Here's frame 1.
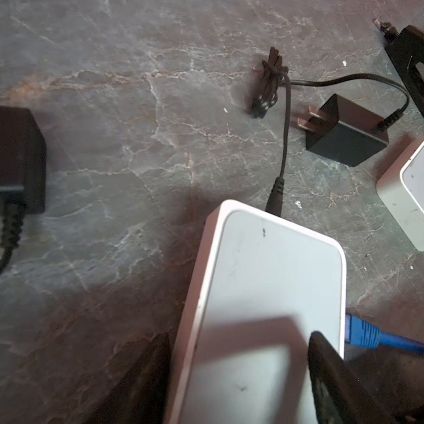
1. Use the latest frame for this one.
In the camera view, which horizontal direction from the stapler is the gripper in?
left
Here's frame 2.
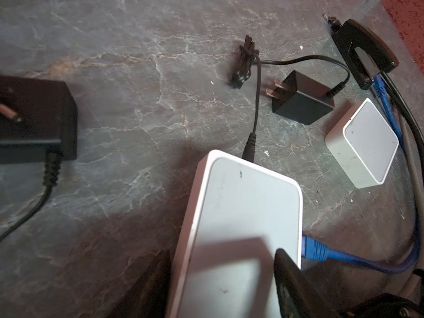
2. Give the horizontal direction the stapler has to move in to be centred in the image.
left
